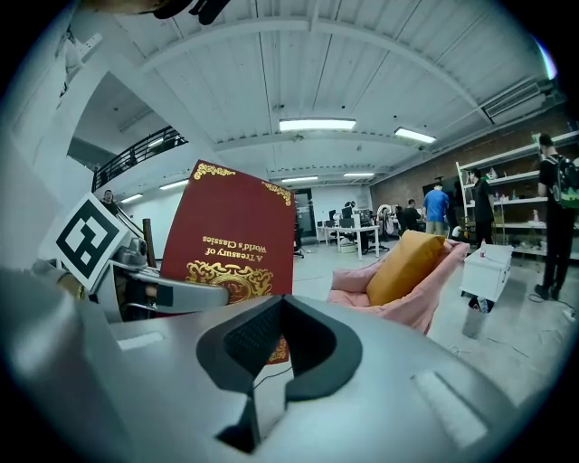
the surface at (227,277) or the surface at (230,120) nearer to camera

the surface at (227,277)

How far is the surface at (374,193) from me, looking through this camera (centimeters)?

~575 cm

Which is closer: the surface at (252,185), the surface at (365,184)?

the surface at (252,185)

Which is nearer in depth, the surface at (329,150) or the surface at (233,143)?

the surface at (233,143)

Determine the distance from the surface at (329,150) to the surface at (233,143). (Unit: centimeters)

~243 cm

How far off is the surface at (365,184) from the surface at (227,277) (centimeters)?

~658 cm

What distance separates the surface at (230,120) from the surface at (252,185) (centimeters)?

~264 cm

